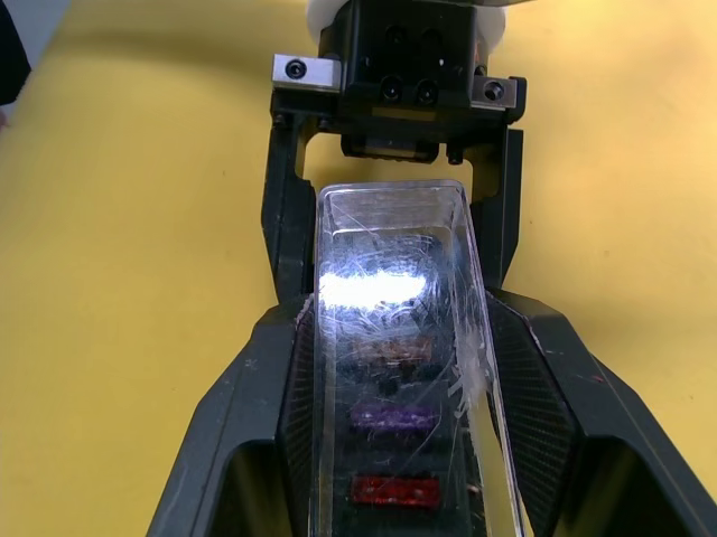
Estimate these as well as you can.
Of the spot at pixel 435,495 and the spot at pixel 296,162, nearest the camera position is the spot at pixel 435,495.
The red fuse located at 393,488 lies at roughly 0.078 metres from the camera.
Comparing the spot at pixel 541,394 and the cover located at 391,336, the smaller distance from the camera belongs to the spot at pixel 541,394.
